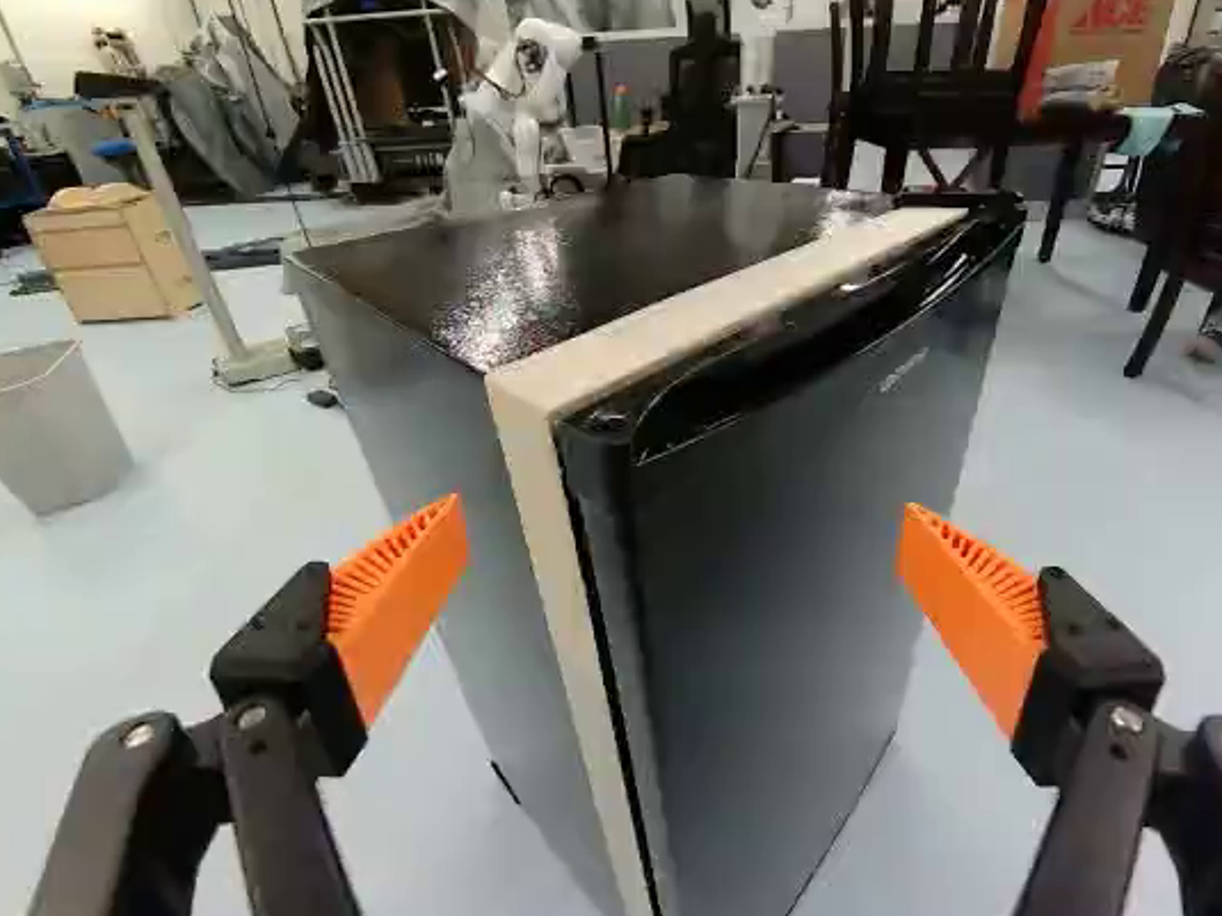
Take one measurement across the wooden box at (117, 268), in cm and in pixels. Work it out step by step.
True span ≈ 54.9 cm
Edges: (86, 202), (139, 316)
Span in the image = √((139 − 86)² + (316 − 202)²) = 126 px
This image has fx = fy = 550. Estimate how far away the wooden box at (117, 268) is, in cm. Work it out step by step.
Depth = focal length × true span ÷ span in the image = 550 × 54.9 ÷ 126 = 239.6 cm
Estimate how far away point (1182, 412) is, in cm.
159.2
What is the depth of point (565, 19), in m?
3.291
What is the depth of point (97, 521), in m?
1.367
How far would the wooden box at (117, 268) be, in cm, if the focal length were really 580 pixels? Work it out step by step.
Depth = focal length × true span ÷ span in the image = 580 × 54.9 ÷ 126 = 252.7 cm
